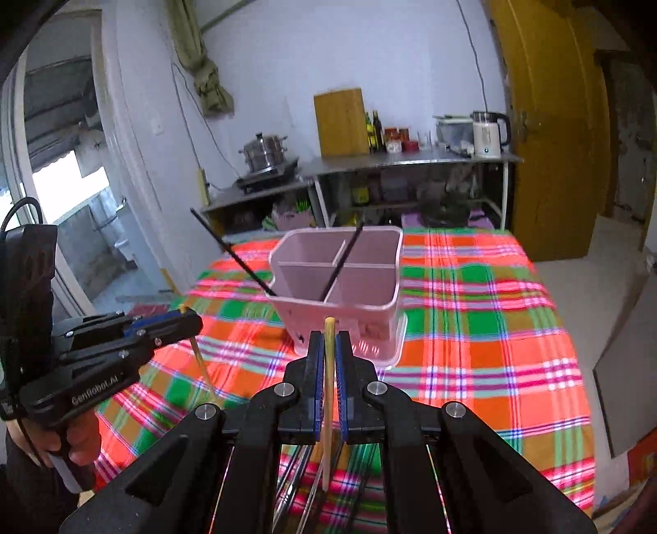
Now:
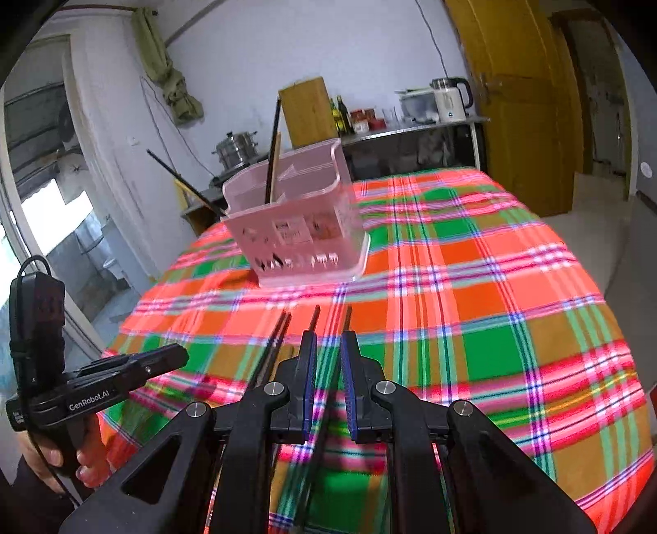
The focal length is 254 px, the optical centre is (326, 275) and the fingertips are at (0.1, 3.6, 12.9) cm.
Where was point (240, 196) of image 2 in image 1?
[287, 267]
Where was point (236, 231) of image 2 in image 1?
[281, 310]
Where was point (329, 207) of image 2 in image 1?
[386, 317]
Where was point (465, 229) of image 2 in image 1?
[495, 328]
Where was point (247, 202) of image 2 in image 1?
[295, 275]
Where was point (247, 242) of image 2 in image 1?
[291, 319]
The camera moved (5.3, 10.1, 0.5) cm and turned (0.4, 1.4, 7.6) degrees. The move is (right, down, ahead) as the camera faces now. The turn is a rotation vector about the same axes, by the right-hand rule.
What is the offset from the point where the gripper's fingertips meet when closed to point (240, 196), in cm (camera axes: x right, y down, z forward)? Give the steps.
In image 1: (287, 267)
Lens distortion: too large to triangulate
Depth by eye ≈ 29.7 cm
Right of the camera ≈ -10.9 cm
Down from the camera ≈ -10.1 cm
From the fingertips = (right, down, depth) − fingertips = (-10.9, -10.1, 29.7) − (0.1, 3.6, 12.9) = (-11.0, -13.7, 16.8) cm
If I closed now, would that point be between the fingertips? no
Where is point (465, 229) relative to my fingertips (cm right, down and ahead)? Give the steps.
In image 1: (495, 328)
Lens distortion: too large to triangulate
Depth by eye ≈ 28.4 cm
Right of the camera ≈ 17.7 cm
Down from the camera ≈ -5.9 cm
From the fingertips = (right, down, depth) − fingertips = (17.7, -5.9, 28.4) − (0.1, 3.6, 12.9) = (17.6, -9.5, 15.5) cm
If I closed now, would that point be between the fingertips? no
